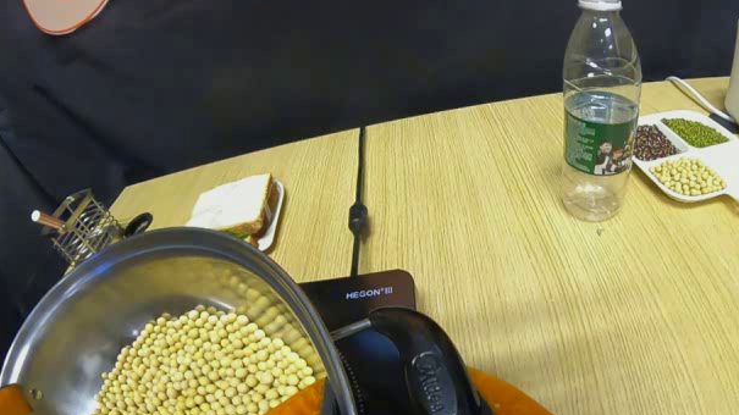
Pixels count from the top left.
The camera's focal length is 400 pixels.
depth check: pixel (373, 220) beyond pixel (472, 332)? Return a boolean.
true
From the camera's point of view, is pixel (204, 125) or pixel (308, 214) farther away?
pixel (204, 125)
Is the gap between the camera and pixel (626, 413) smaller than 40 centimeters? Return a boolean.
true
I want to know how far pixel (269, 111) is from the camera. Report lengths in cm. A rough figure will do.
64
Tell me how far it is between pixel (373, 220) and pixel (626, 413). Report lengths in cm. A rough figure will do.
31
